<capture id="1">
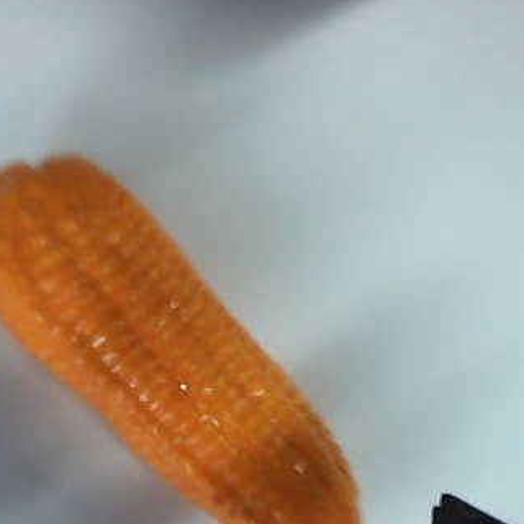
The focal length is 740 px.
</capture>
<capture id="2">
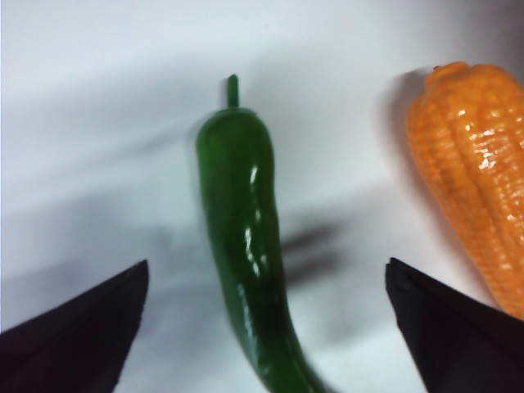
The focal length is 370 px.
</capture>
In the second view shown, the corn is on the right.
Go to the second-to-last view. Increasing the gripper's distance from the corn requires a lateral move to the right.
